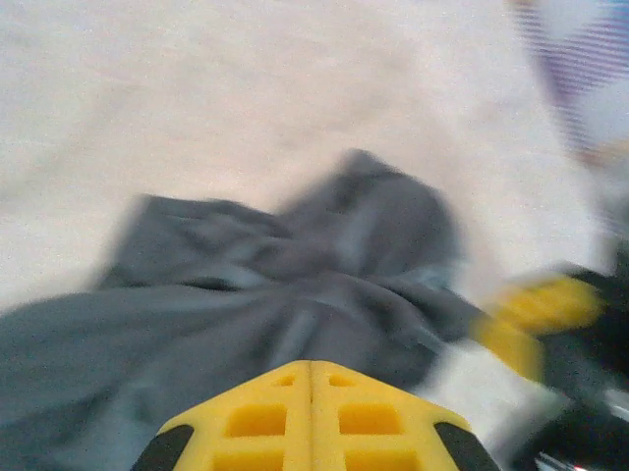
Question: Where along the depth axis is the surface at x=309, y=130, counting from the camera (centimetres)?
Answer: ~37.8 cm

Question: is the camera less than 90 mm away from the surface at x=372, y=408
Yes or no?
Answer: Yes

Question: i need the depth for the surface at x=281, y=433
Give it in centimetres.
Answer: ~7.2 cm

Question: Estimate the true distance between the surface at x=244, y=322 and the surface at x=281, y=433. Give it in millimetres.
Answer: ~209 mm

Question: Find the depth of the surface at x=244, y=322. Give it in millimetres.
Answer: ~275 mm

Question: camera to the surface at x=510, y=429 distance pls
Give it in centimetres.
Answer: ~41.5 cm

